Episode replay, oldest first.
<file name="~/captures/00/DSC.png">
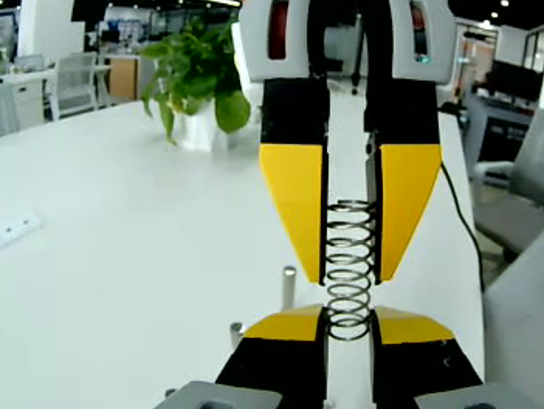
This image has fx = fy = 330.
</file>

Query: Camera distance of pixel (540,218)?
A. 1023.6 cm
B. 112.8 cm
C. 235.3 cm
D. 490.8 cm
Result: B
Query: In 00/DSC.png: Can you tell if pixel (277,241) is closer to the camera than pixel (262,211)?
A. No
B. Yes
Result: B
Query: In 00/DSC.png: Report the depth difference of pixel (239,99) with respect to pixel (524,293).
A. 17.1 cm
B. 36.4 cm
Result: B
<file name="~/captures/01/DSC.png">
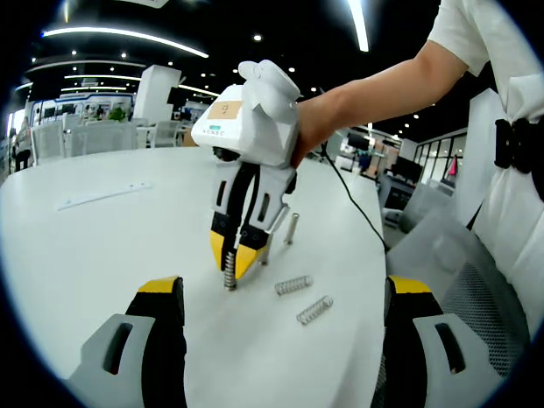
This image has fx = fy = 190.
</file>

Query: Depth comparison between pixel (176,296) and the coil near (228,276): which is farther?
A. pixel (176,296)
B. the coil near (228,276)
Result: B
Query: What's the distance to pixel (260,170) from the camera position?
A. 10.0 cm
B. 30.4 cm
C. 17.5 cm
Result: C
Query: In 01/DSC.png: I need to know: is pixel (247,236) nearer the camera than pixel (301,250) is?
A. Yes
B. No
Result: A
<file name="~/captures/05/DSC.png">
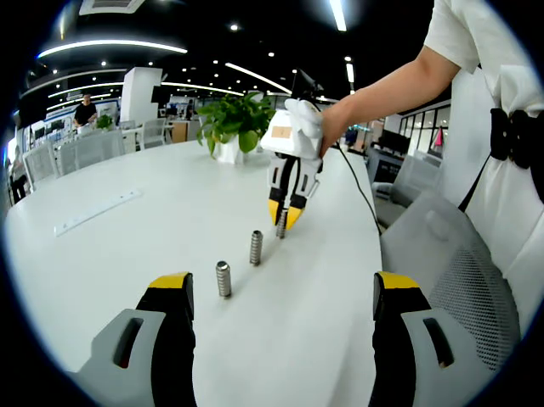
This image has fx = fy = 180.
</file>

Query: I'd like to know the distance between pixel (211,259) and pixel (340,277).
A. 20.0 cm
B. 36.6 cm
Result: A
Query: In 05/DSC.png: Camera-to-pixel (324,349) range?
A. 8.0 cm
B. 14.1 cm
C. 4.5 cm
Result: B
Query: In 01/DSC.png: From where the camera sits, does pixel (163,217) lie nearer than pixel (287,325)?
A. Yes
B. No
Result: B
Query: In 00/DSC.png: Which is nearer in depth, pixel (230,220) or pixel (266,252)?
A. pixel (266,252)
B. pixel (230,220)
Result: A
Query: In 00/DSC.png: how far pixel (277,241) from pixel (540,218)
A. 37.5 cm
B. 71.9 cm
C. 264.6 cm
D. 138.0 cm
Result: D
